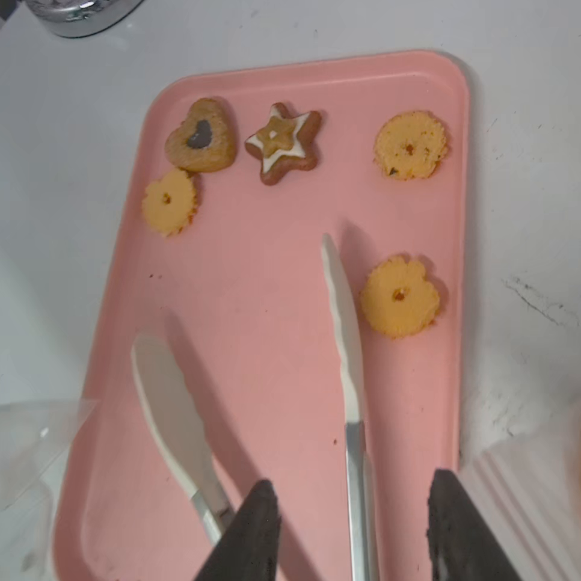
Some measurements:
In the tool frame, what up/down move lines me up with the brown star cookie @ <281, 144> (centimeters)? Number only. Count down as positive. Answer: -4.0
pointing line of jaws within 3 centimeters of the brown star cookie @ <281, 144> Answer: No
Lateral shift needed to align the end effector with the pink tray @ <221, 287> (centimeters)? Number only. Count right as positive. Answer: -6.8
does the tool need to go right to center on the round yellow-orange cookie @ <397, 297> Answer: Yes
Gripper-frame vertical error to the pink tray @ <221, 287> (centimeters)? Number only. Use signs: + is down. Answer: 3.4
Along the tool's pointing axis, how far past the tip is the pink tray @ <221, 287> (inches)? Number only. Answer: 6.1
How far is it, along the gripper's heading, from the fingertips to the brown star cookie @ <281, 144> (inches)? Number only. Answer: 7.6
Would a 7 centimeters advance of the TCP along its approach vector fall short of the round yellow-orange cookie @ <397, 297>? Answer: Yes
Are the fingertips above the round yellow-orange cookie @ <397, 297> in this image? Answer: No
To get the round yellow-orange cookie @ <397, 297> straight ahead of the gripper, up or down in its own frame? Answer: down
